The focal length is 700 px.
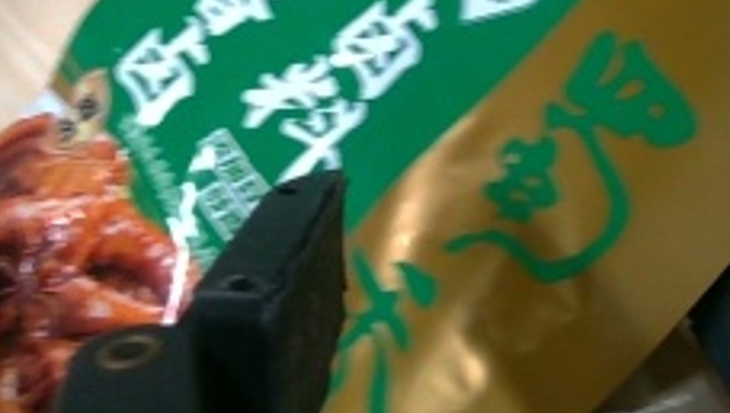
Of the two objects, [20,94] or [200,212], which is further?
[20,94]

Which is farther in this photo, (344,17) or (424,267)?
(344,17)

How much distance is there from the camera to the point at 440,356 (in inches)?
4.96

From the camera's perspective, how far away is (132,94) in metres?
0.18

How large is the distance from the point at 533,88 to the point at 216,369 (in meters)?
0.08

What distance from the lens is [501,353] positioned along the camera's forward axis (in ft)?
0.40

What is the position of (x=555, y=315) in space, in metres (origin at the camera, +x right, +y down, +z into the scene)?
(0.033, 0.019, 0.117)

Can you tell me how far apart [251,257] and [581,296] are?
0.06 meters

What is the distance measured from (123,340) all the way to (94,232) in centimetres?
11.5

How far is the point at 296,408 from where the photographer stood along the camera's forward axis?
8.0 cm

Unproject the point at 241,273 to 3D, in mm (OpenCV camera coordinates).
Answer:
(-13, 7, 77)

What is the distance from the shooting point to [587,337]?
113 mm

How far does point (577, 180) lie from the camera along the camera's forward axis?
0.12m

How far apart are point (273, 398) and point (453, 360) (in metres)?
0.06

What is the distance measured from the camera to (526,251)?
12.1cm

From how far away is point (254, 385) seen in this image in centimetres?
7.5

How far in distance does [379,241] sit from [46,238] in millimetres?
94

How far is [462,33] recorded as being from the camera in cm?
14.3

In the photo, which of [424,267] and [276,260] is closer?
[276,260]

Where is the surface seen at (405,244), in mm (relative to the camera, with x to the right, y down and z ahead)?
(8, 7, 136)

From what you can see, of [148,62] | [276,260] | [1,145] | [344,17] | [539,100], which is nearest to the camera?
[276,260]

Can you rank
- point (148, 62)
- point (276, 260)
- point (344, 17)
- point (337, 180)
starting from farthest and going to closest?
point (148, 62) > point (344, 17) > point (337, 180) > point (276, 260)
